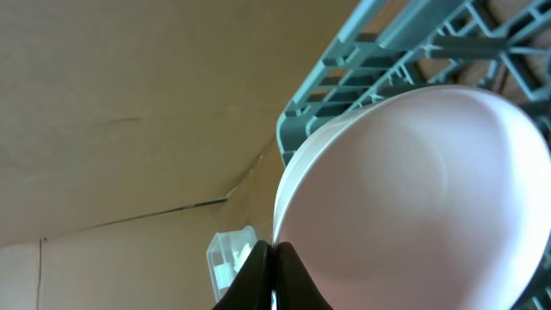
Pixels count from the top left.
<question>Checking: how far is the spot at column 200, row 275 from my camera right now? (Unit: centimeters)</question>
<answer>Its depth is about 117.0 cm.</answer>
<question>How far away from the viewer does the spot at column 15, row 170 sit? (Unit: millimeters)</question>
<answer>That's 426 mm.</answer>
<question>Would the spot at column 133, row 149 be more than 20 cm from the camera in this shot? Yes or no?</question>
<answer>Yes.</answer>
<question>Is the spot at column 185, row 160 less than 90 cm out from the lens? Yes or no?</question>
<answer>Yes.</answer>
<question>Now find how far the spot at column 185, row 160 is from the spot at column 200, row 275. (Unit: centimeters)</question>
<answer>77.7 cm</answer>
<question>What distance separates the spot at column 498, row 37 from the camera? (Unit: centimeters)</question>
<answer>19.8 cm from the camera.</answer>
